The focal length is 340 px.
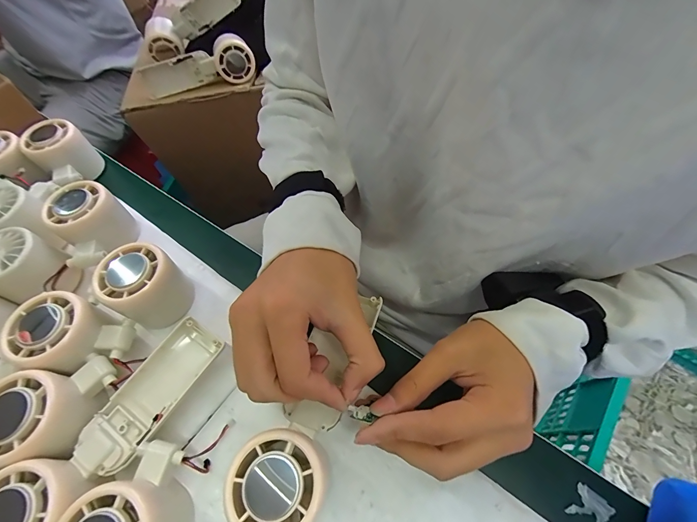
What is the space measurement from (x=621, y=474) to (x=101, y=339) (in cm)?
93.7

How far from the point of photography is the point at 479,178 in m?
0.214

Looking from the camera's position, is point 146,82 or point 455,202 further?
point 146,82

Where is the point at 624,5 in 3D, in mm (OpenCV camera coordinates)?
(111, -103, 136)

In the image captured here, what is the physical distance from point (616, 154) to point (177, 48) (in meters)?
0.601

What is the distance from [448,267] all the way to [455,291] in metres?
0.031

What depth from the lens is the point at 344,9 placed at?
0.214 m

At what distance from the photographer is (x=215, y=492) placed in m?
0.228

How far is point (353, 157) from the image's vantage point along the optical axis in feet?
0.972

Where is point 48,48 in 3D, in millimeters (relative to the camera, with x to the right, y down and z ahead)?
(-616, -438, 694)

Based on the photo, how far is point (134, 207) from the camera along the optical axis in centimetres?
38.6

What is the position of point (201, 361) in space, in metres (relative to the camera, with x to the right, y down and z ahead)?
(-0.116, 0.080, 0.267)

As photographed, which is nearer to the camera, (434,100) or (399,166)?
(434,100)

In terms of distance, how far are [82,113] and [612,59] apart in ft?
3.080

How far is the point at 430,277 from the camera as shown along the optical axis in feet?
1.025

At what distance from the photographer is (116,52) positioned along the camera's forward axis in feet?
2.570

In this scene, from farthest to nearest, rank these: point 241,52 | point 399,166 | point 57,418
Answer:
point 241,52 → point 399,166 → point 57,418

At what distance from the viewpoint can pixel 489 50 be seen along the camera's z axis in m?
0.169

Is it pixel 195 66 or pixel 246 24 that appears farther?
pixel 246 24

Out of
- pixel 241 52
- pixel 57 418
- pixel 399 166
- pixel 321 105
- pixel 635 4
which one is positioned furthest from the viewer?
pixel 241 52

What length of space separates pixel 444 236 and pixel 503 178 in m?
0.073

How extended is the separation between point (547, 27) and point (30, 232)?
0.387 m

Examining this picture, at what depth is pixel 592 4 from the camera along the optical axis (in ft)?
0.457
